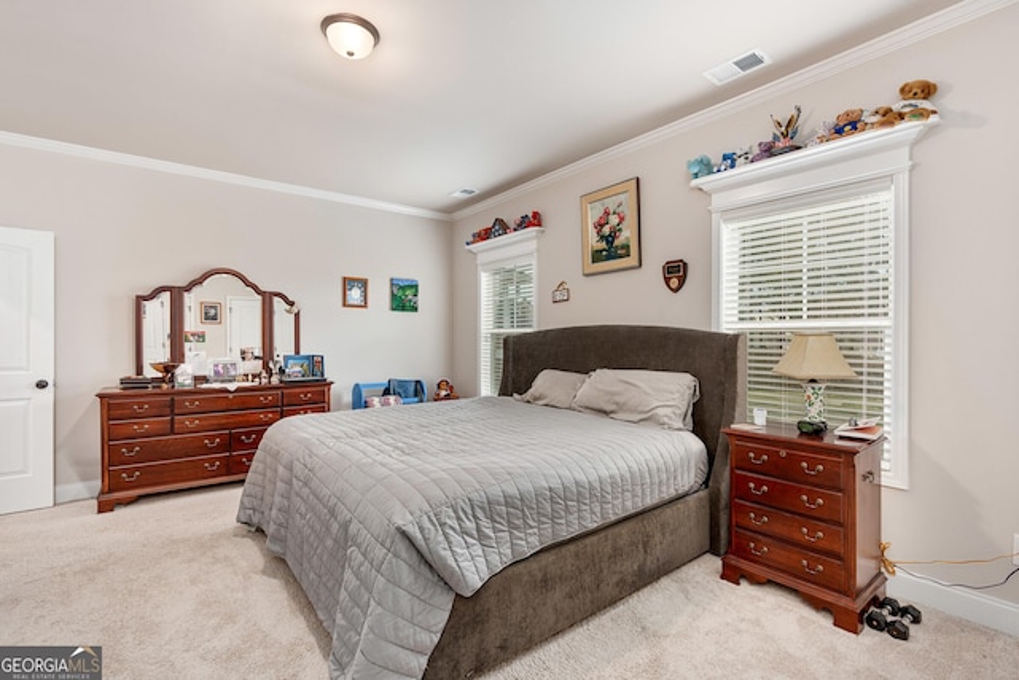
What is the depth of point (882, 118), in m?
2.232
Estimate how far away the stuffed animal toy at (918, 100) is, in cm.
215.6
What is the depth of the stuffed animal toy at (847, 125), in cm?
236.1
